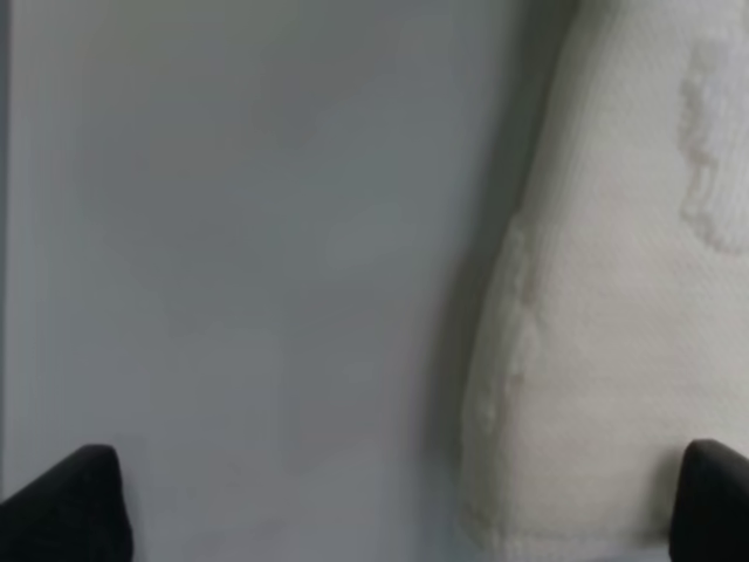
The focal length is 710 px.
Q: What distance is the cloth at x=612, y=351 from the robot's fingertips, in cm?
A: About 4.0 cm straight-line.
